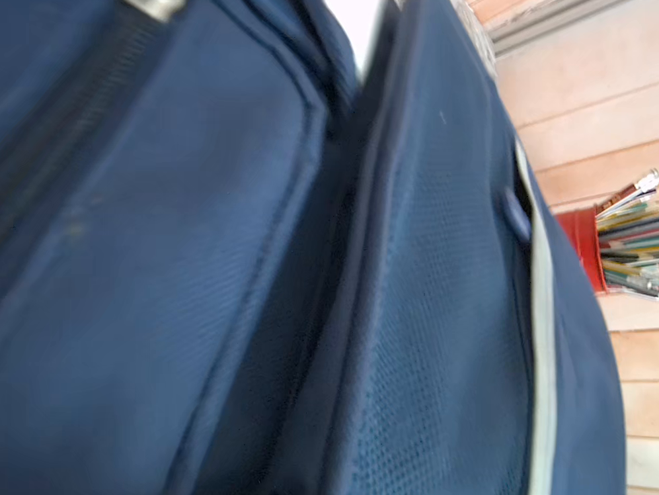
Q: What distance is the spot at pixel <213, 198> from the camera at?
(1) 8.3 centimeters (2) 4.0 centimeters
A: 1
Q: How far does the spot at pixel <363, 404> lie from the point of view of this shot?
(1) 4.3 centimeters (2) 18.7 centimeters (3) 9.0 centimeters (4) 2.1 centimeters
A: 3
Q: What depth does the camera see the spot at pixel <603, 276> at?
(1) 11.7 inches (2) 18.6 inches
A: 2
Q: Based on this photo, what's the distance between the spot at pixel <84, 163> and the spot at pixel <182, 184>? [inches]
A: 0.6 inches
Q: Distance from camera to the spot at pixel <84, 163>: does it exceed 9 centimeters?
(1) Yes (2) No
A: 2
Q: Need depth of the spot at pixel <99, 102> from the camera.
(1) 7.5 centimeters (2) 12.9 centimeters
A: 1
